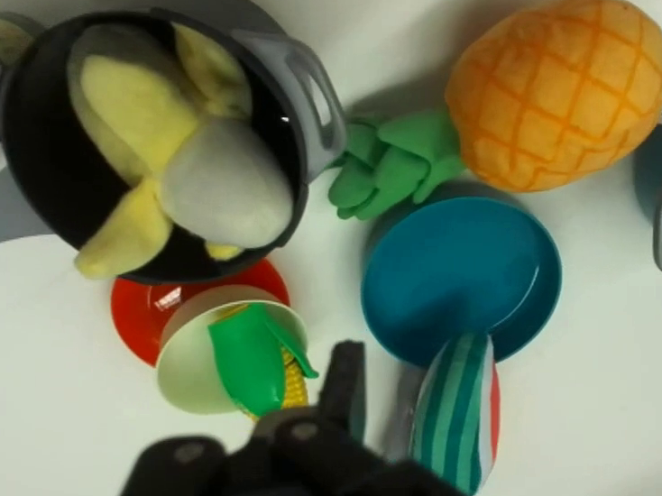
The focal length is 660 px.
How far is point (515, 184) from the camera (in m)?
0.30
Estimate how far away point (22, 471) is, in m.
0.42
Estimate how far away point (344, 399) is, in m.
0.13
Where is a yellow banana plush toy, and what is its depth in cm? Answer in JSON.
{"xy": [139, 115], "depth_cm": 25.5}
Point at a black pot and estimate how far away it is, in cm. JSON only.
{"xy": [41, 170], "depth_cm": 26.8}
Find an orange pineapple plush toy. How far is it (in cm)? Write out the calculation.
Pixel: (564, 95)
Endpoints: (532, 7), (589, 174)
Size in the image = √((589 - 532)² + (174 - 7)²) = 176 px
Real size ≈ 7.6 cm
Distance = focal length × real size / size in the image = 660 × 7.6 / 176 = 28.5 cm
